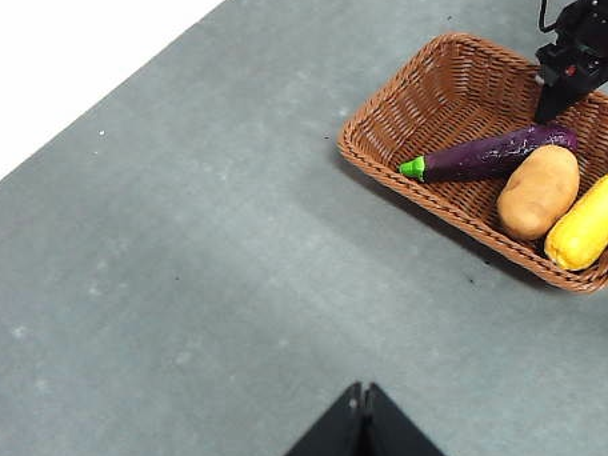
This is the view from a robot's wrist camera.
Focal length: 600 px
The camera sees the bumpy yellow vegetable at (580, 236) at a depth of 49 cm.
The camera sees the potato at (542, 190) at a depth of 52 cm.
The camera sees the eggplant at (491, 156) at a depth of 57 cm.
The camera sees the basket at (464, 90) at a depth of 67 cm.
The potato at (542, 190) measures 6 cm across.
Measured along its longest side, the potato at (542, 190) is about 9 cm.
